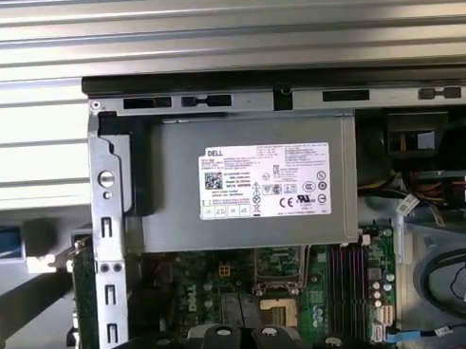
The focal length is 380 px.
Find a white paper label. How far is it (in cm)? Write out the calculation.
Position in the image: (278, 179)
Opposite edges: (200, 184), (329, 177)
Apparent size = sqrt((329 - 200)^2 + (184 - 177)^2) = 129 px
True size ≈ 7.7 cm
Depth = focal length * true size / apparent size = 380 * 7.7 / 129 = 22.7 cm
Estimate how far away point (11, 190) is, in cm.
37.7
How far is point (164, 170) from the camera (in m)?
0.222
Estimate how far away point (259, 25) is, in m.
0.369
